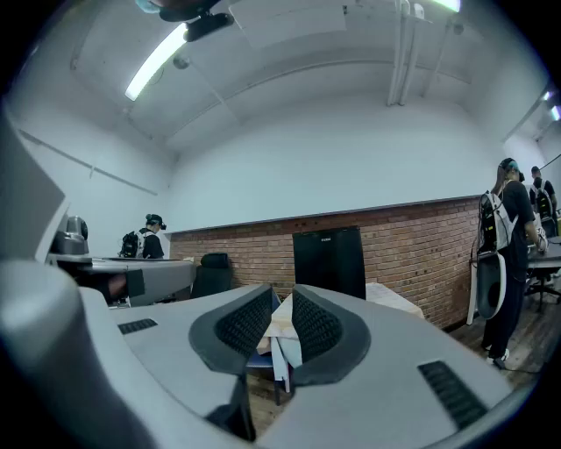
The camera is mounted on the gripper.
Query: How far back from the lens is the dark box seen at (x=329, y=261) (meters)? A rough figure will do.
Result: approx. 0.7m
Query: Camera distance of the point at (x=169, y=153) (meters)? A rough figure will do.
Result: approx. 2.2m
Query: How far away does the point at (x=389, y=175) sit from the point where this was shot (meters)? A rough figure will do.
Result: approx. 1.0m
Query: From the camera, how far is the point at (x=283, y=106) (meters)? A rough figure will do.
Result: approx. 1.6m
Query: Let me know the depth of the point at (x=208, y=226). In meters, please. A rough figure will do.
Result: approx. 1.6m
